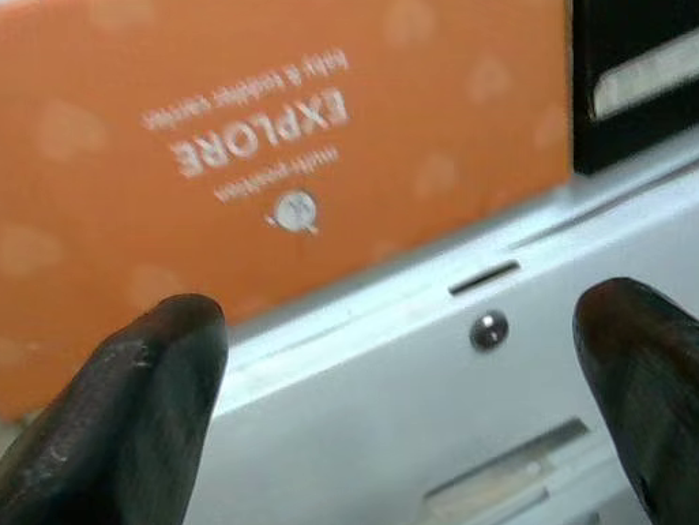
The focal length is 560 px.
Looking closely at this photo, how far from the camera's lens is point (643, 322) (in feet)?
0.255

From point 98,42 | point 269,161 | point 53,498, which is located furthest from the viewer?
point 269,161

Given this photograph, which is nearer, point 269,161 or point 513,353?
point 269,161

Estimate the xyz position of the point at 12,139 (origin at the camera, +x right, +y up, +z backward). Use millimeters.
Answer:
(-121, 44, -205)

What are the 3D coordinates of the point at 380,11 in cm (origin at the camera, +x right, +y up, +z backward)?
(1.3, 10.2, -22.8)

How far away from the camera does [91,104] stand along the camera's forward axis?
8.20 inches

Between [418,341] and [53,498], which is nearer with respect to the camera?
[53,498]

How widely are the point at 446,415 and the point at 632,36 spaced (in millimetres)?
224

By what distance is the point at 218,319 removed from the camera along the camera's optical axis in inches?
3.88

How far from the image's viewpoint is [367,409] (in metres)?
0.303

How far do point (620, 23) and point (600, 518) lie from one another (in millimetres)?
418

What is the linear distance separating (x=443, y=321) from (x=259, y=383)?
0.100 meters

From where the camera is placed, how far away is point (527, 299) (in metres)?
0.305

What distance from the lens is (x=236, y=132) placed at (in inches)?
9.03

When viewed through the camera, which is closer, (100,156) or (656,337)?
(656,337)

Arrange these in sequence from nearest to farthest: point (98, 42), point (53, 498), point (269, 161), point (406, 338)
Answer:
point (53, 498) → point (98, 42) → point (269, 161) → point (406, 338)

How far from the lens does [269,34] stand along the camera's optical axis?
218 millimetres

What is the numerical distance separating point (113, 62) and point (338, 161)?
0.095 metres

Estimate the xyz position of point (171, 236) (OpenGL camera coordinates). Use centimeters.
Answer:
(-7.5, 1.1, -23.8)

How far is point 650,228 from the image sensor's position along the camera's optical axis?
31.2cm

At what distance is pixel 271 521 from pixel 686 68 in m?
0.338

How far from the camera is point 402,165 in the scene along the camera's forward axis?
260 mm

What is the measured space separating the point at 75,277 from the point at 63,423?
19.0cm
